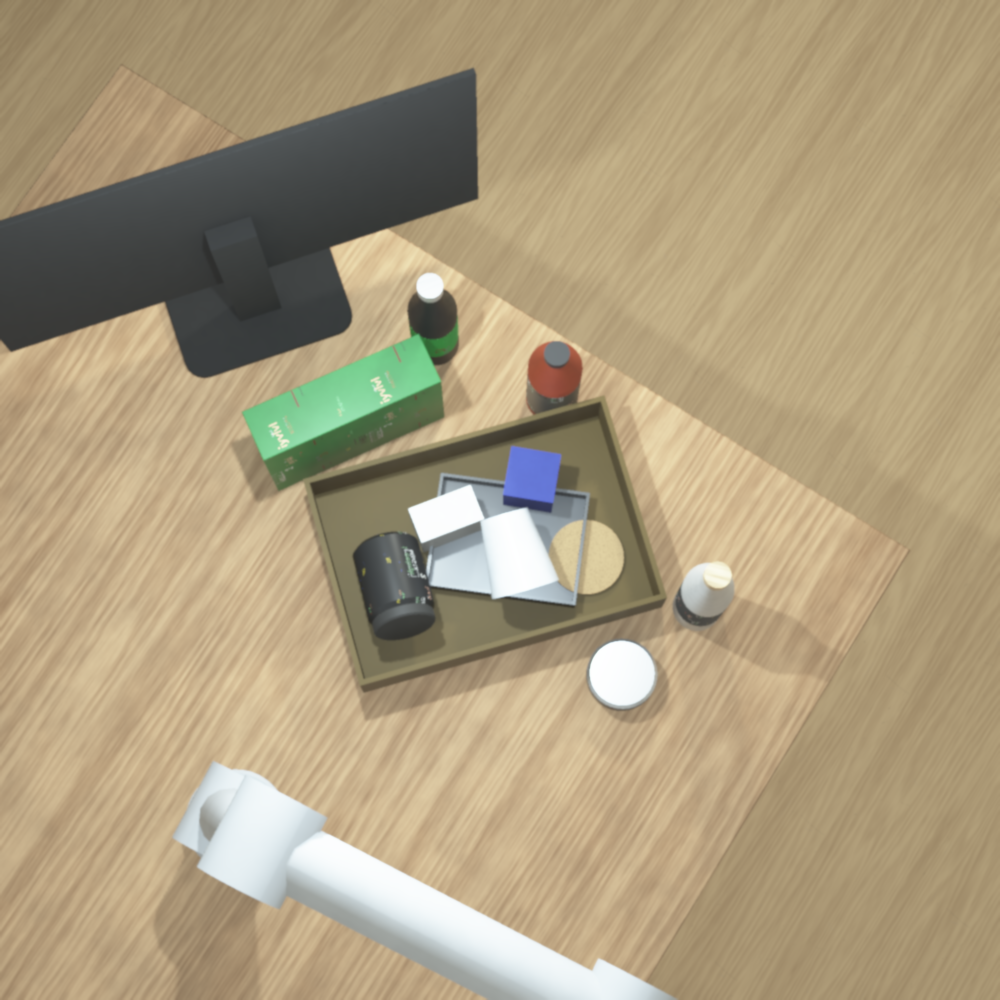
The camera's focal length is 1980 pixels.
[INFO] depth of the monitor at (242, 230): 7.3 ft
[INFO] less depth (the spot at (947, 920) vs the jar at (394, 585)): The jar at (394, 585)
[INFO] the spot at (691, 13) z distance from camera: 11.7 ft
[INFO] depth of the bottle at (553, 377): 7.6 ft
[INFO] the spot at (113, 912) range from camera: 7.7 ft
[INFO] dist the bottle at (553, 377) to the monitor at (242, 230): 1.3 ft
[INFO] the spot at (365, 632) camera depth: 8.0 ft
[INFO] spatial distance the jar at (394, 585) to the spot at (365, 632): 0.4 ft
